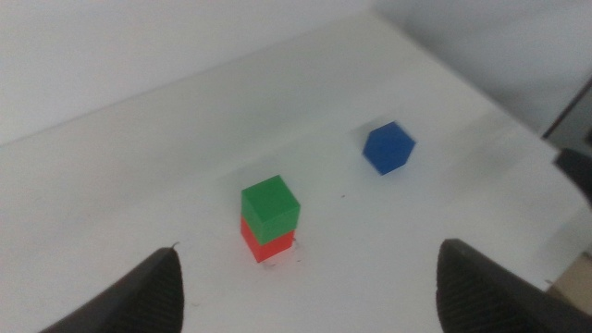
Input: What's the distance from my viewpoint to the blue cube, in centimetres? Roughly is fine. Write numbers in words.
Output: Sixty-one centimetres.
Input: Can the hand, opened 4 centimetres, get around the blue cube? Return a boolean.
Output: False
